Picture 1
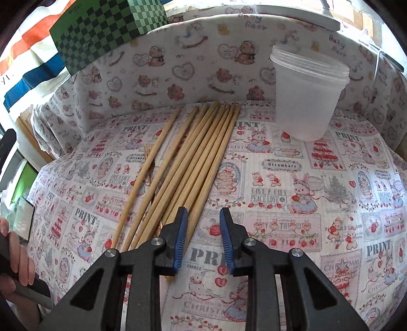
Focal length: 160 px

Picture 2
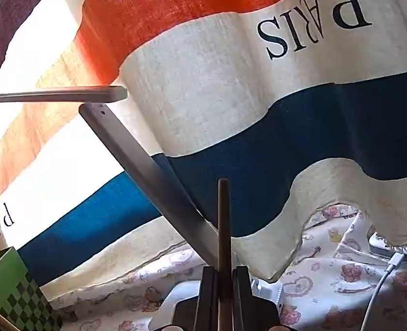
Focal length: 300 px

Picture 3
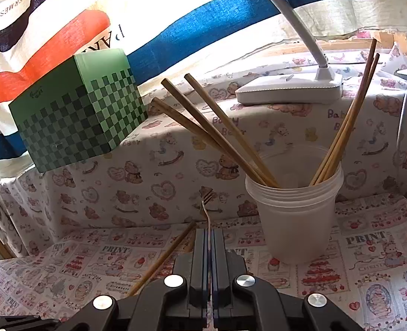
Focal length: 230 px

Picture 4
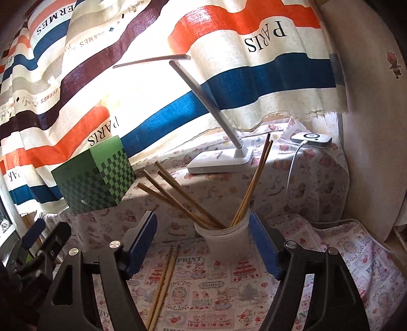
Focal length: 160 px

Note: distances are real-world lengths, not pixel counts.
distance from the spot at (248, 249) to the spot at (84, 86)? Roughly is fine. 21 inches.
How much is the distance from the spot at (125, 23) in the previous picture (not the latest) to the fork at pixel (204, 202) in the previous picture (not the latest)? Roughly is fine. 13 inches.
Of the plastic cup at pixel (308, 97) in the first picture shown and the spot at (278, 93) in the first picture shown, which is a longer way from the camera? The spot at (278, 93) in the first picture shown.
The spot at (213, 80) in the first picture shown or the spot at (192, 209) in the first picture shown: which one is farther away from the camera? The spot at (213, 80) in the first picture shown.
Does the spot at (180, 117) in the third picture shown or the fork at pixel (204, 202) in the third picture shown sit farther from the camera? The fork at pixel (204, 202) in the third picture shown.
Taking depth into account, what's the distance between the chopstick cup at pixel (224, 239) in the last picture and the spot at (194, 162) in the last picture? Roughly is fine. 7 inches.
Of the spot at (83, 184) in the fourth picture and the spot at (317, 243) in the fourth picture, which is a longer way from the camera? The spot at (83, 184) in the fourth picture.
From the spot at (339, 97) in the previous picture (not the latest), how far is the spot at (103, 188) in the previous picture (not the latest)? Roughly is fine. 13 inches.
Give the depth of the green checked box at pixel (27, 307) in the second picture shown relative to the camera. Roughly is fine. 11 inches.
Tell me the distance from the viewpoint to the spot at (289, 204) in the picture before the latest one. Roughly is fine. 7 inches.
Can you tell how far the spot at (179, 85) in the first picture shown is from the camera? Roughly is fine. 9 inches.
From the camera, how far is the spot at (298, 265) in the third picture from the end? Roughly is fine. 12 inches.
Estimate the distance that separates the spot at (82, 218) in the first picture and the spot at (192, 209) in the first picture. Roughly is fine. 6 inches.
